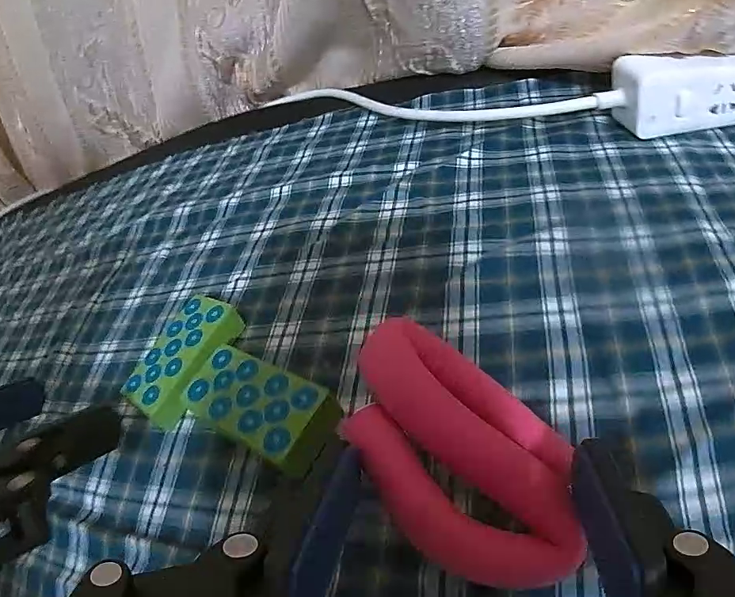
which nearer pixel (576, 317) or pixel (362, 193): Pixel (576, 317).
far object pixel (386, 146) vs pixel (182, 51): Pixel (182, 51).
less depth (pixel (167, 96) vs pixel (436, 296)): Pixel (436, 296).
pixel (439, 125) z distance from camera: 0.302 m.
